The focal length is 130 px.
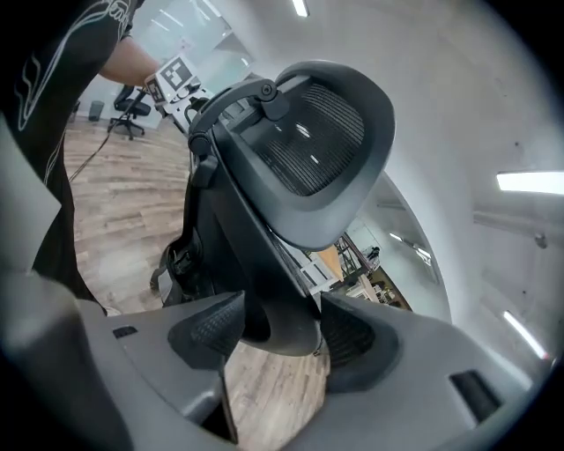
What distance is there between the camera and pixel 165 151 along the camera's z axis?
1.70 meters

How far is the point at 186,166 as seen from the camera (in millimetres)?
1945

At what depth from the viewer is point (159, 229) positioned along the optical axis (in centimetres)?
97.6

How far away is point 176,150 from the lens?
6.537 feet

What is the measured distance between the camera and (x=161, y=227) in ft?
3.31

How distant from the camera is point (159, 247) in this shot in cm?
89.4

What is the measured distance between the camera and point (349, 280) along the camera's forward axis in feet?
7.05

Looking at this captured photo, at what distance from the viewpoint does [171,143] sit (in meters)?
2.00

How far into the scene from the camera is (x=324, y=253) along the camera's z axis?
59.26 inches
